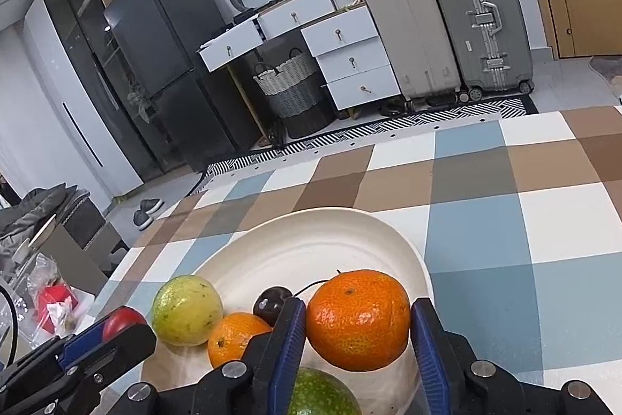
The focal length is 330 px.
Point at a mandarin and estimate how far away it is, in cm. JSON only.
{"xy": [357, 318], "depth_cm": 10.7}
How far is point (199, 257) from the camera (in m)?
0.31
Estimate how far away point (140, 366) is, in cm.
21.8
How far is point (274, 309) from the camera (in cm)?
17.9
